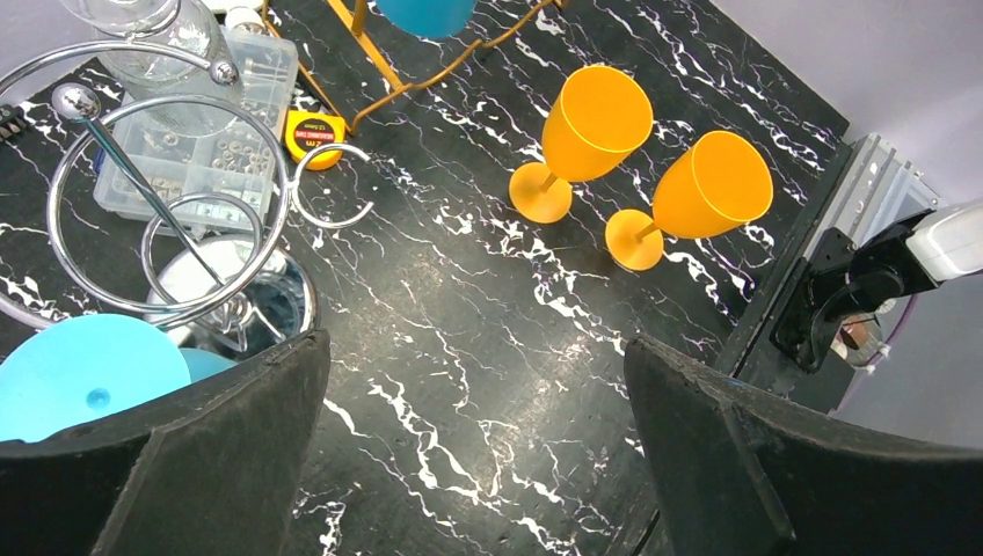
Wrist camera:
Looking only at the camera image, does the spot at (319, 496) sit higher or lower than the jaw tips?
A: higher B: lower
B: lower
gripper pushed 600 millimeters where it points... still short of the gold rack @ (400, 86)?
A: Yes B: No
B: No
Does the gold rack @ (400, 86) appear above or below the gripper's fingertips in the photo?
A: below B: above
B: above
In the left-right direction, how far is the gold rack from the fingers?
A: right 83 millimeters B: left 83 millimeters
B: left 83 millimeters
